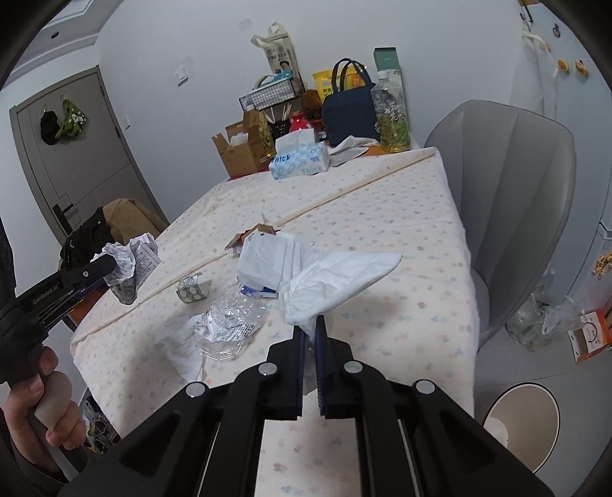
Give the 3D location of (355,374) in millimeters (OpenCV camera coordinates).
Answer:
(17, 38, 71)

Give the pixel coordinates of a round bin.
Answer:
[524, 420]

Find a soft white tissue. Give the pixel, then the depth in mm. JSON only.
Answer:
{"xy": [340, 278], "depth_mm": 134}

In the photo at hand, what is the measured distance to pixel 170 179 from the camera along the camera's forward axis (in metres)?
1.461

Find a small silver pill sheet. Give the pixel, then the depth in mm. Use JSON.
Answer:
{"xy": [191, 293], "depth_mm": 308}

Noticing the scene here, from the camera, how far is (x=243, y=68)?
2.706ft

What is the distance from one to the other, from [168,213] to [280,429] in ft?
6.700

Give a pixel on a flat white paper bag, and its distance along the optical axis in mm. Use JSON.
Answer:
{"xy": [267, 260], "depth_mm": 261}

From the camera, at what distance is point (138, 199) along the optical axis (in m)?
1.524

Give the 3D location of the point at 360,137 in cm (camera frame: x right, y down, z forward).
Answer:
(16.8, -38.2, 63.4)

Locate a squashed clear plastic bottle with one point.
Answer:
(233,314)

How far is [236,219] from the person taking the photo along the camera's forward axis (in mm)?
479

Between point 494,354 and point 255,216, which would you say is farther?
point 494,354

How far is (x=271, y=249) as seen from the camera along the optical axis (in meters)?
0.282

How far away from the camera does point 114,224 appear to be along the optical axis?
2.014 ft

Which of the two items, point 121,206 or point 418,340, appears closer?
point 418,340

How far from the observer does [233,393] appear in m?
0.062

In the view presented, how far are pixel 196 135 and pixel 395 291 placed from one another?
143.4 cm

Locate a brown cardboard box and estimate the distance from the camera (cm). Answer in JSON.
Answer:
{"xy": [241, 153], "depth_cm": 68.9}

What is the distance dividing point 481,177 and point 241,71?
1.122m

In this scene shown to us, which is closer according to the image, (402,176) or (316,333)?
(316,333)

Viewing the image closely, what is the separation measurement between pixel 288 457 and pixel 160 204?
2084mm

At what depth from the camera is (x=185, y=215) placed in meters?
0.625
